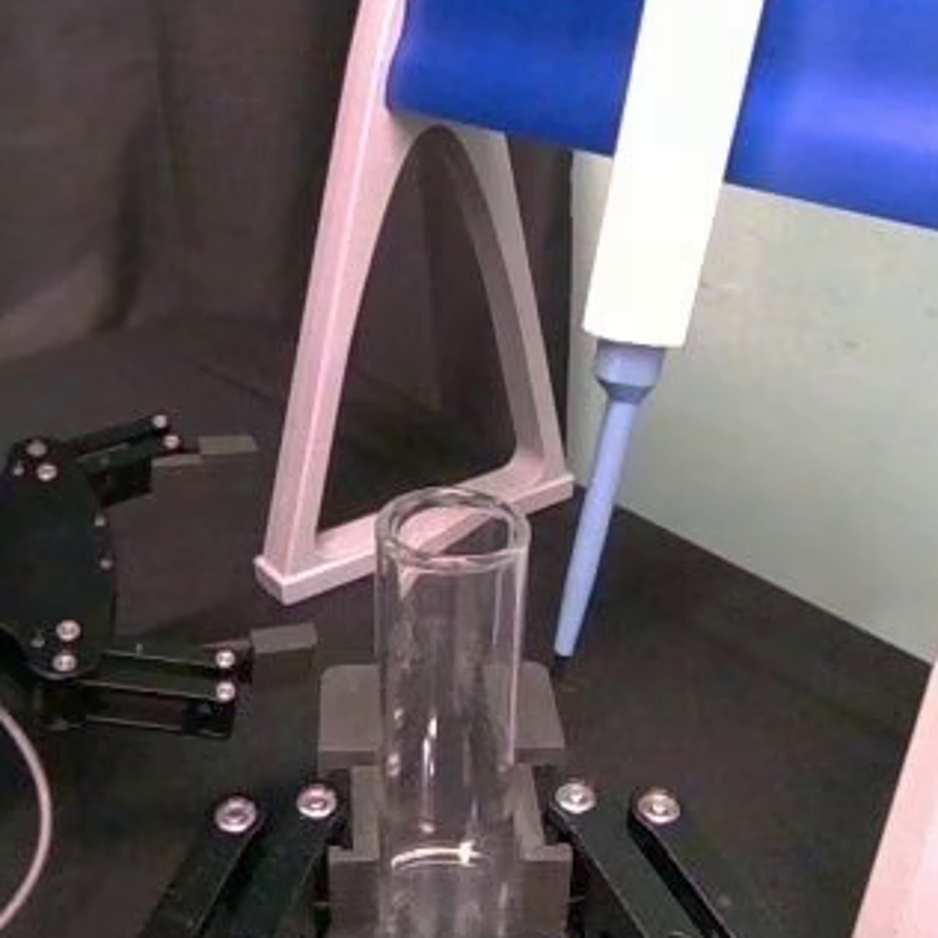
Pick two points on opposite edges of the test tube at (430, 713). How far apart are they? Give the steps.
Physical size ≈ 1.6 cm
Endpoints: (381, 712), (515, 716)
Apparent size = sqrt((515 - 381)^2 + (716 - 712)^2) = 134 px
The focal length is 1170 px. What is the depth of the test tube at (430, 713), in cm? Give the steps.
Depth = focal length * physical size / apparent size = 1170 * 1.6 / 134 = 14.0 cm
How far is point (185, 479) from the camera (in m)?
0.386
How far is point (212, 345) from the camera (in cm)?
78.0
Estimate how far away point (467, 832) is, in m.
0.138
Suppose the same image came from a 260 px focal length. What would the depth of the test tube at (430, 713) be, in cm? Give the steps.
Depth = focal length * physical size / apparent size = 260 * 1.6 / 134 = 3.1 cm
